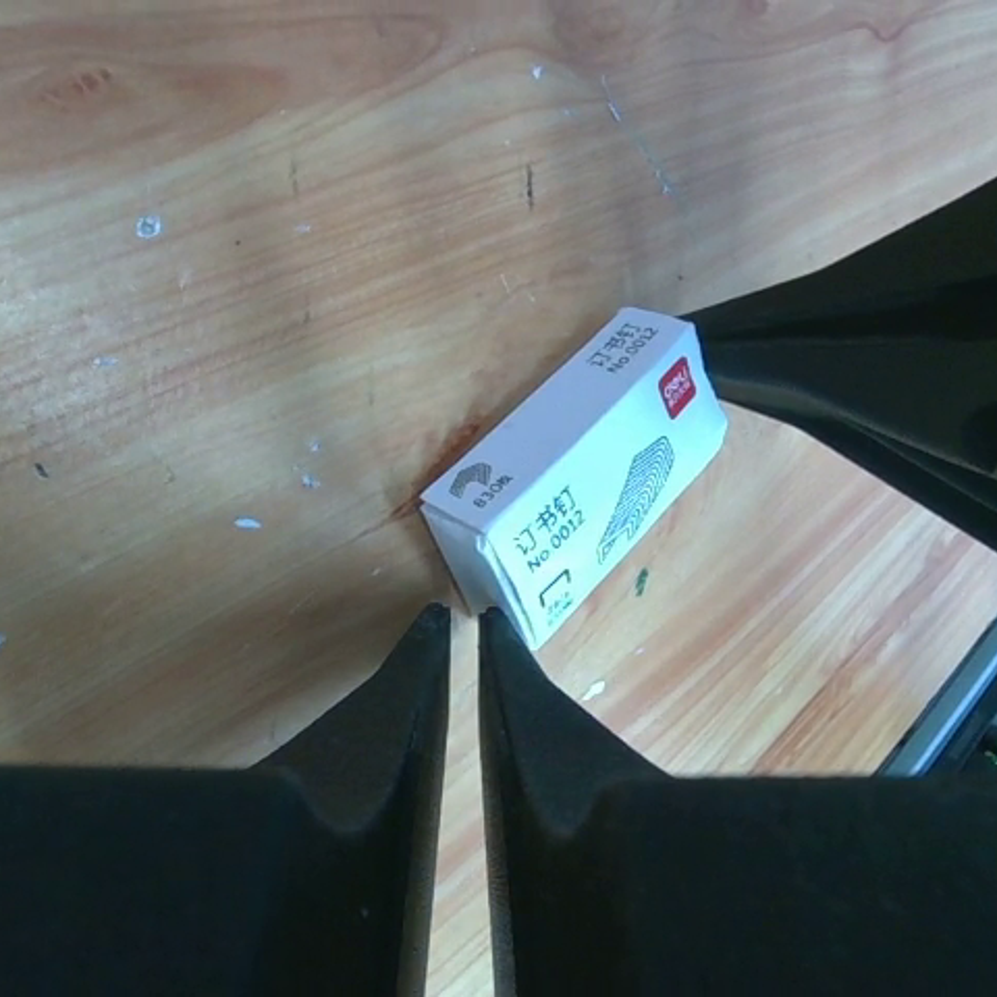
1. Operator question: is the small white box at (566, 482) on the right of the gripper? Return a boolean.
true
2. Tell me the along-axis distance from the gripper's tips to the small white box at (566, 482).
1 centimeter
